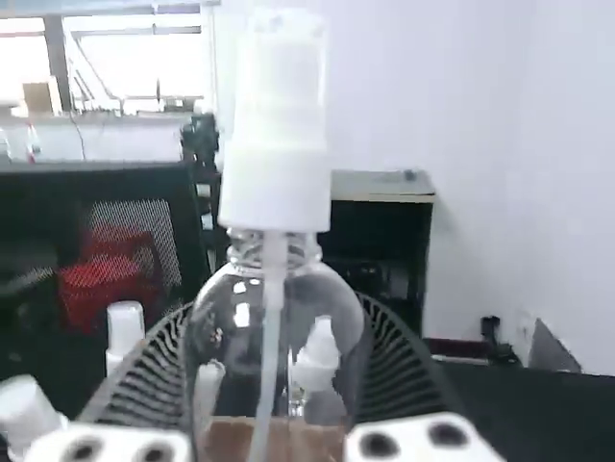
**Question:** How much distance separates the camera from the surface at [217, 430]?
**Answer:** 0.095 meters.

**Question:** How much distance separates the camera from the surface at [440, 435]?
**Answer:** 0.076 meters.

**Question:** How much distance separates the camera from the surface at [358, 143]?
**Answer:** 2.073 meters.

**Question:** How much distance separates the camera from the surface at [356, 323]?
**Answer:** 0.104 meters.

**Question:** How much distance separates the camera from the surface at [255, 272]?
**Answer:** 0.097 meters.

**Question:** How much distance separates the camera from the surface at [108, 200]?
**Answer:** 0.459 meters.

